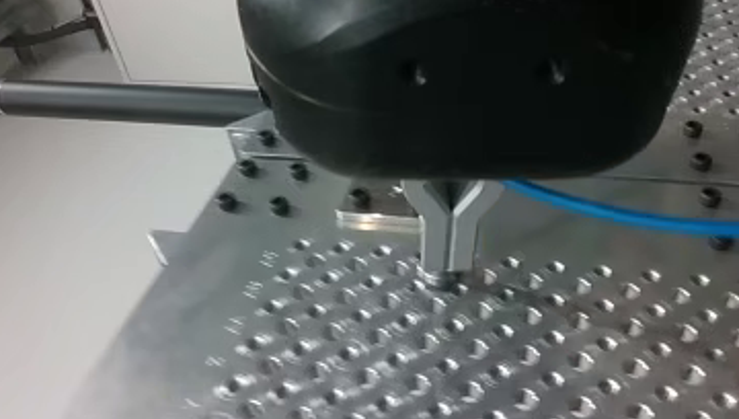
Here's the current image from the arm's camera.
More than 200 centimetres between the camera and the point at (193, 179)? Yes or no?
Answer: No.
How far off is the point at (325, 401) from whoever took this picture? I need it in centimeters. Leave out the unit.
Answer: 23.4
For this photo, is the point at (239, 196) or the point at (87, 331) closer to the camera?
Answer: point at (239, 196)
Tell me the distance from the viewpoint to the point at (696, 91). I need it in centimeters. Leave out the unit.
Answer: 37.4
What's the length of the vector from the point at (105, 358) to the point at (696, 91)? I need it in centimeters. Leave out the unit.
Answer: 35.4
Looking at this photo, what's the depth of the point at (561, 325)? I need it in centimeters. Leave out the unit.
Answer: 25.0
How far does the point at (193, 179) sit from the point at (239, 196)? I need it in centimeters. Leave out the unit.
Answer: 125.3
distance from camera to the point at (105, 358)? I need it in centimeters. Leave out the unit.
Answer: 26.2
